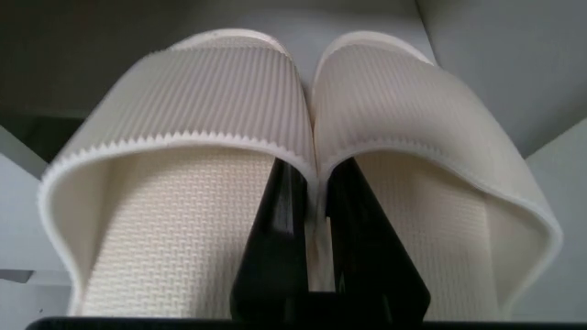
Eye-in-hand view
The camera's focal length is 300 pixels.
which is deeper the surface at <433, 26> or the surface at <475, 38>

the surface at <433, 26>

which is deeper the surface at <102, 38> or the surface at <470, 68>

the surface at <102, 38>

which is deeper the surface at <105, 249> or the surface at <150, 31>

the surface at <150, 31>

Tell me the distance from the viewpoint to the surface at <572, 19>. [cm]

approx. 13.5 centimeters

